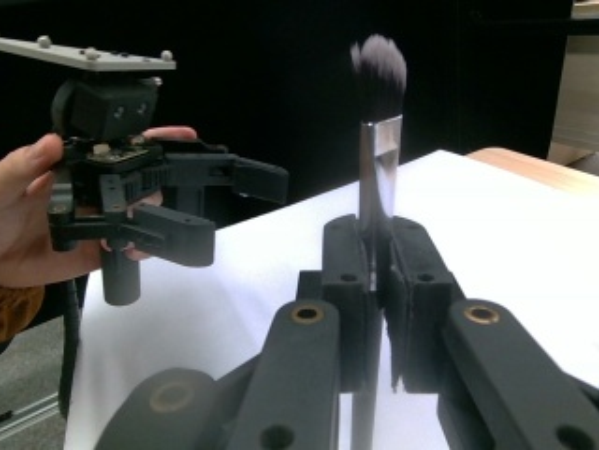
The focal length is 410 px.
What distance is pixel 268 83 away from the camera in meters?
0.89

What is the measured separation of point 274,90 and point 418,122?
44.6cm

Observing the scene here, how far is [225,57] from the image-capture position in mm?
844

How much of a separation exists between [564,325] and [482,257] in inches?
3.79

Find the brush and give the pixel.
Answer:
(377,141)

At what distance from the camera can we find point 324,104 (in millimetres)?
953

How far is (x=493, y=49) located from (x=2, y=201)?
1.18m

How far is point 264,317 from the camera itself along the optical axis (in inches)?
13.72

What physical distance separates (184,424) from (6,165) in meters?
0.25

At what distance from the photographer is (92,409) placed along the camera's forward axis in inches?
11.98

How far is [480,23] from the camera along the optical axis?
41.20 inches

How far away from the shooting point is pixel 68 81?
0.758ft

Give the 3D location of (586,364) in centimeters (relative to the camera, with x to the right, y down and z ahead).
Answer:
(18.1, 8.8, 24.0)

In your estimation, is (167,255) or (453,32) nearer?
(167,255)

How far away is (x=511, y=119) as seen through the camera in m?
1.18

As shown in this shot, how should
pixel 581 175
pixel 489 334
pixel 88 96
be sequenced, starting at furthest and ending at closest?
pixel 581 175, pixel 88 96, pixel 489 334

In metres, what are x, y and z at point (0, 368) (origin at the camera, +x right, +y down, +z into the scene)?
(-1.042, 0.503, 1.523)

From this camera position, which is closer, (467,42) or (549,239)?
(549,239)
